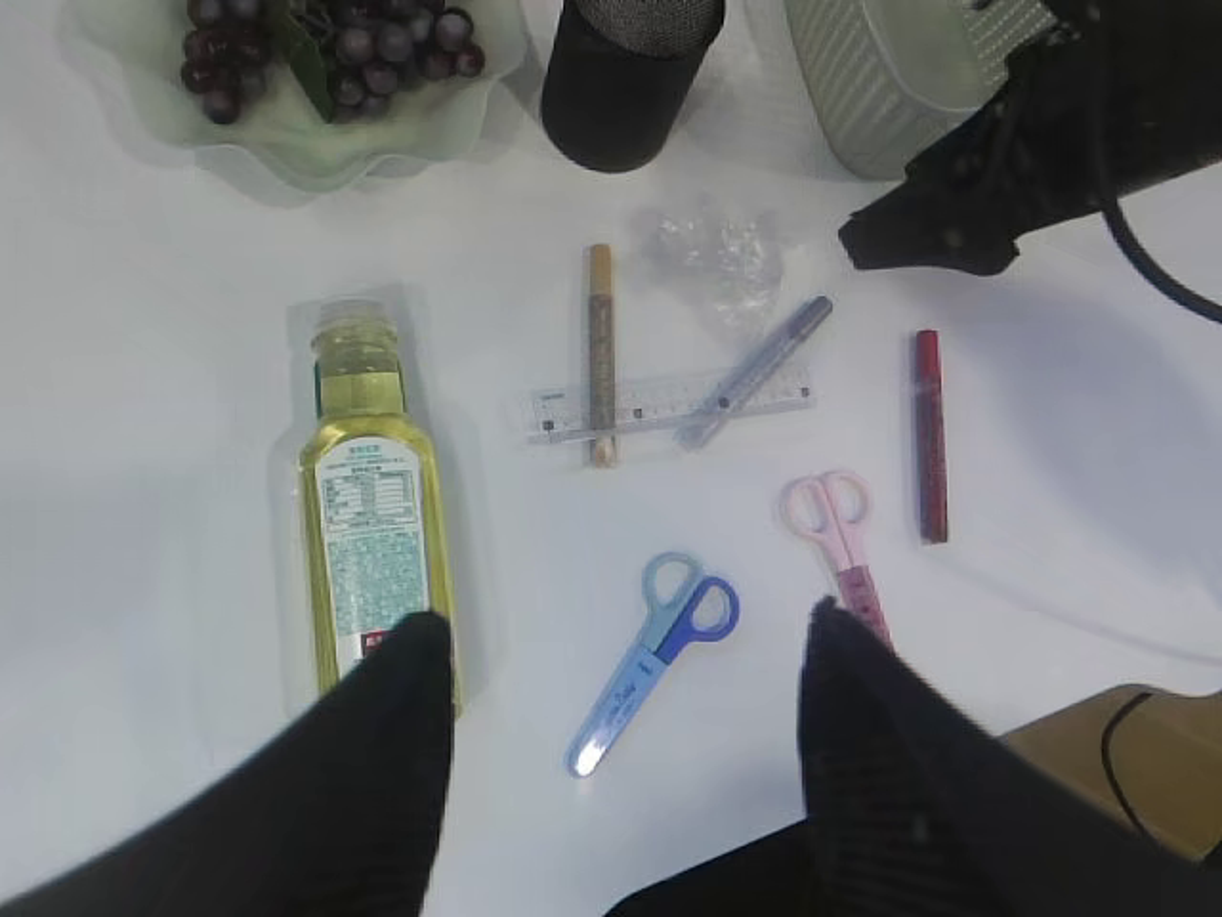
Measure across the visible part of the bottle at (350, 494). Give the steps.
Physical size ~ 5.8 cm
Edge pixels: (302, 500), (437, 486)
Size in pixels = sqrt((437 - 302)**2 + (500 - 486)**2) = 136 px
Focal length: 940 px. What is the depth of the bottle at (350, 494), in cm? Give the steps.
Depth = focal length * physical size / size in pixels = 940 * 5.8 / 136 = 40.1 cm
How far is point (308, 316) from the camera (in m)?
0.491
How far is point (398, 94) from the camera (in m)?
0.525
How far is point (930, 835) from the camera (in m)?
0.078
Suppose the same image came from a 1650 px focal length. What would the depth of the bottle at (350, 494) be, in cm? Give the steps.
Depth = focal length * physical size / size in pixels = 1650 * 5.8 / 136 = 70.4 cm
